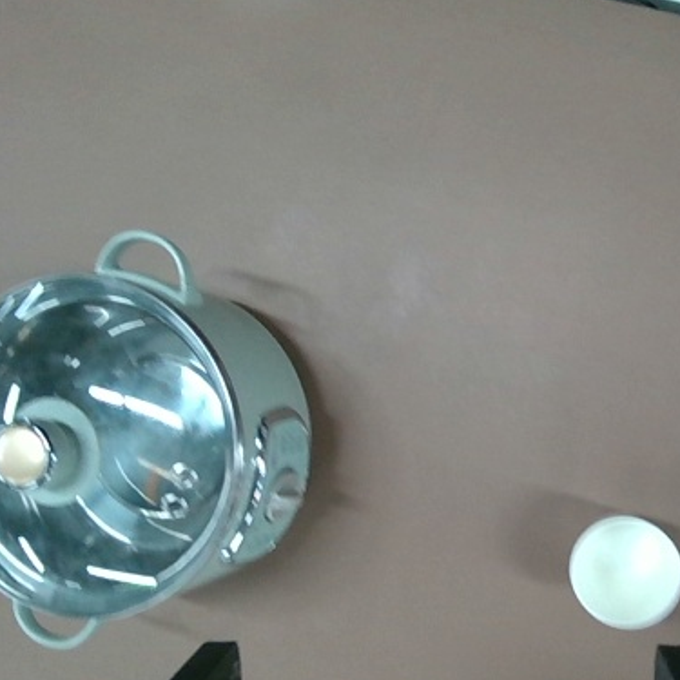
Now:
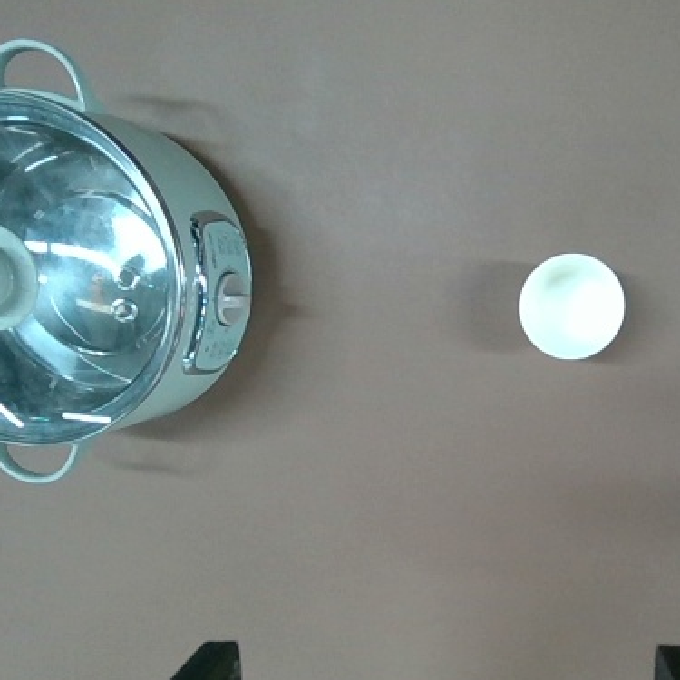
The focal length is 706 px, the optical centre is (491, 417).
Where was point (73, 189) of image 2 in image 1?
[155, 352]
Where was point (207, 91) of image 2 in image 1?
[304, 277]
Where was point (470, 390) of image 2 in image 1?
[505, 615]
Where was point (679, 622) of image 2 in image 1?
out of view
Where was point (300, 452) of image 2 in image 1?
[319, 641]
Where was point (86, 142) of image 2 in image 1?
[176, 330]
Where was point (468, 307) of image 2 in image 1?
[518, 531]
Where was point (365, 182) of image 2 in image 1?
[438, 389]
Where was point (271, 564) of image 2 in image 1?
out of view
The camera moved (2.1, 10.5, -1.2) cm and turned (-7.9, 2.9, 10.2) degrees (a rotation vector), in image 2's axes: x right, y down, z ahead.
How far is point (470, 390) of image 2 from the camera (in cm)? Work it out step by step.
In image 1: (505, 615)
Lens distortion: small
Corrected for the turn = (505, 615) rotated by (7.9, -2.9, -10.2) degrees = (495, 511)
Disparity in y = 511 − 390 = 121 px
Pixels from centre = 511 − 417 = 94 px
Depth = (focal length × move down − pixels from centre × move ahead) ÷ disparity = (706 × 10.5 − 94 × (-1.2)) ÷ 121 = (7413 − (-112.8)) ÷ 121 = 7525.8 ÷ 121 = 62.2 cm
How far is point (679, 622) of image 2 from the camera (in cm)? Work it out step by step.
In image 1: out of view, so can't triangulate
Depth ≈ 65.1 cm
